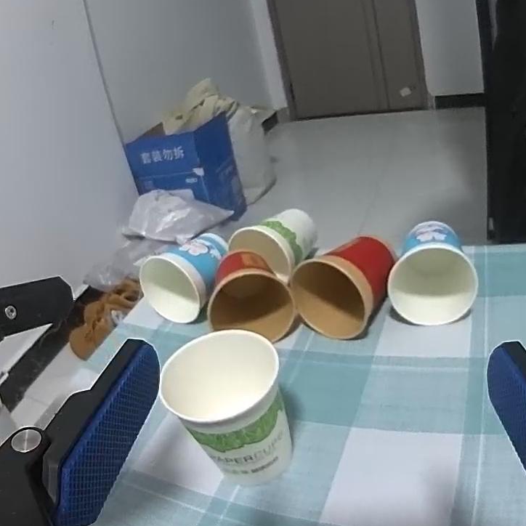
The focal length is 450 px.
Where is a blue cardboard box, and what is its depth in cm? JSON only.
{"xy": [194, 160], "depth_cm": 132.4}
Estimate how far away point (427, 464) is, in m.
0.238
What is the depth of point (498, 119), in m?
0.620
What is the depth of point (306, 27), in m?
2.365
